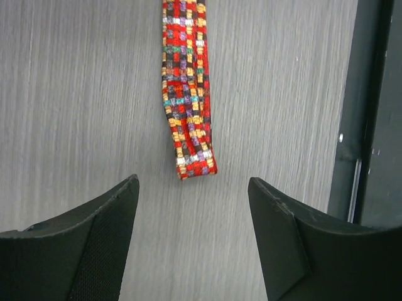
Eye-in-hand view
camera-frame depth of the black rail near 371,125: 268 millimeters
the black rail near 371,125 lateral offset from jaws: 190 millimeters to the right
